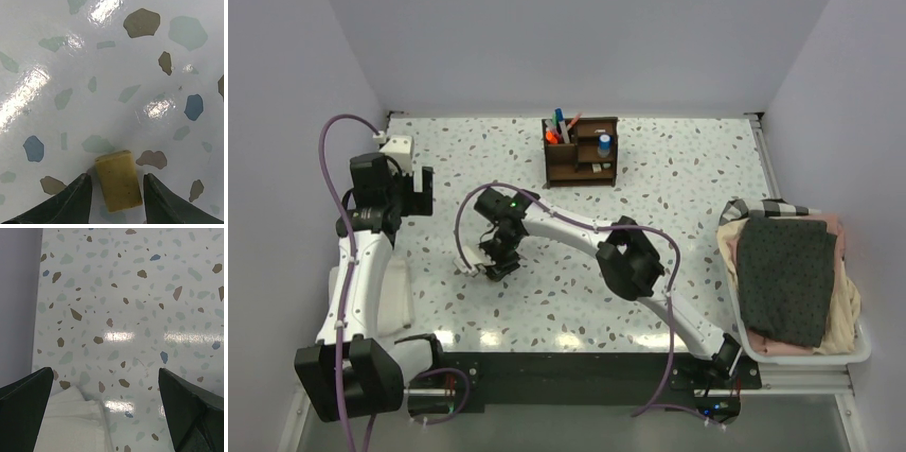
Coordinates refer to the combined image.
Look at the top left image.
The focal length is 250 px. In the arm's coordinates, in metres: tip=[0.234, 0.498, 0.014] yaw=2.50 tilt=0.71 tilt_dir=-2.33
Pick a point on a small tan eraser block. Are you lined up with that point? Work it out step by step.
Small tan eraser block: at (117, 181)
Spot straight below the gripper: (115, 179)
Error right in the picture ≈ 0.001 m
Error up in the picture ≈ 0.001 m
Picture right, in the arm's axes = (cos(yaw), sin(yaw)) = (cos(2.50), sin(2.50)) = (-0.801, 0.598)
Picture up, in the arm's axes = (-sin(yaw), cos(yaw)) = (-0.598, -0.801)
Move = error right × picture right + error up × picture up = 0.001 × (-0.801, 0.598) + 0.001 × (-0.598, -0.801) = (-0.001, 0.000) m
Target = tip + move = (0.234, 0.498) + (-0.001, 0.000) = (0.233, 0.498) m
Distance to move = √((-0.001)² + 0.000²) = 0.001 m
Lined up (within 0.02 m)? 0.001 < 0.02, so yes
